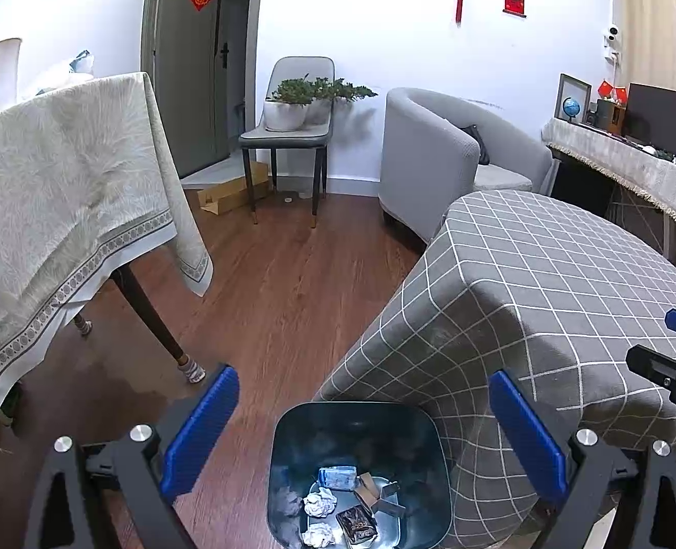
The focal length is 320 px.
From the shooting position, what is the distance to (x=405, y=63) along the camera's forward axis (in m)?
1.379

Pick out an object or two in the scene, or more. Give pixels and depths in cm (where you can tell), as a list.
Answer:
- grey armchair (436, 150): 99.8 cm
- dark blue bin (282, 452): 39.2 cm
- flat cardboard box (231, 193): 161.6 cm
- grey checked cloth (543, 289): 25.2 cm
- pale cloth (46, 195)
- blue-white packet (337, 477): 51.6 cm

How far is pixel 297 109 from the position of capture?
129.3cm

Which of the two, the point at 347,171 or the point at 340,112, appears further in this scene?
the point at 347,171

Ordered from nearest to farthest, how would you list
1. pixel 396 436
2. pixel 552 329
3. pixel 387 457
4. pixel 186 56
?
pixel 552 329 < pixel 396 436 < pixel 387 457 < pixel 186 56

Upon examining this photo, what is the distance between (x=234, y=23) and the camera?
1964mm

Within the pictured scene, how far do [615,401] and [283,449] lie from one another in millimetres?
409

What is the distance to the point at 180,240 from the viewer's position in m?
0.518

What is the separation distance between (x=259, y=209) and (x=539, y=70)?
1.797 metres

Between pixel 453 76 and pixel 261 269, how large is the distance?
139.8 cm

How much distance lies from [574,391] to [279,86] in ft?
4.720

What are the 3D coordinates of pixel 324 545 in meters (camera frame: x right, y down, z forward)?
(-0.035, 0.470, 0.395)

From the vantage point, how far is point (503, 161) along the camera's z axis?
1.316 metres

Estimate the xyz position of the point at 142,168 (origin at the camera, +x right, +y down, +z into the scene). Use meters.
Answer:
(-0.299, -0.160, 0.390)

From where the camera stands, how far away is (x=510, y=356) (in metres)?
0.232

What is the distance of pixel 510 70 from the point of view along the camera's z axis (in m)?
1.282

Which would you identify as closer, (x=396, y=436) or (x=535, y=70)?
(x=396, y=436)

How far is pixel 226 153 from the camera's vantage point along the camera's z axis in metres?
2.589
